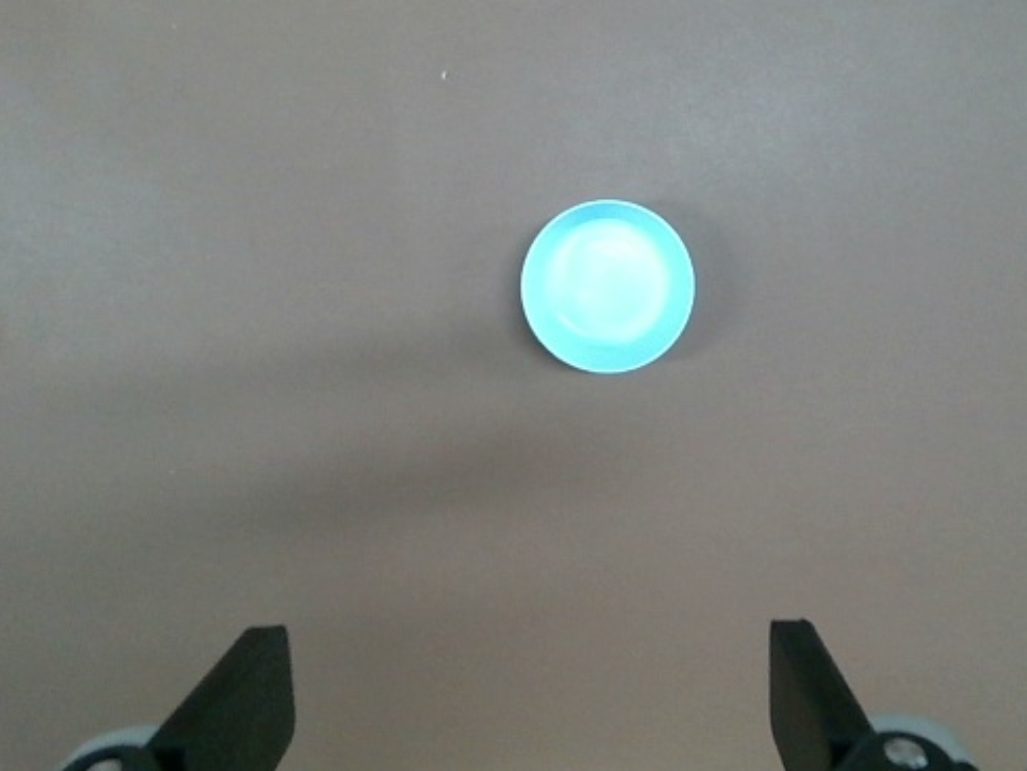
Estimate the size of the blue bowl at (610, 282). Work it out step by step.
True size ≈ 12.5 cm
Opposite edges: (521, 286), (694, 286)
Size in the image = 694 - 521 = 173 px
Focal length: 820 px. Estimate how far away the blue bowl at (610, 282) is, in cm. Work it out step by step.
Distance = focal length * true size / size in the image = 820 * 12.5 / 173 = 59.2 cm
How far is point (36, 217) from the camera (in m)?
0.61
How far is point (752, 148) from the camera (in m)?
0.59
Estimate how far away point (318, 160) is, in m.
0.60
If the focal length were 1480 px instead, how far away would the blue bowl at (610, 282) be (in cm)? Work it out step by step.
Distance = focal length * true size / size in the image = 1480 * 12.5 / 173 = 106.9 cm
